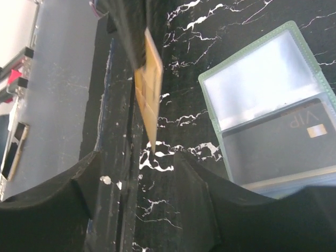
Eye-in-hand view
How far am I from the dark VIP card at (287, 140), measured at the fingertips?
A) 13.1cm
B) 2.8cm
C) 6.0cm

A

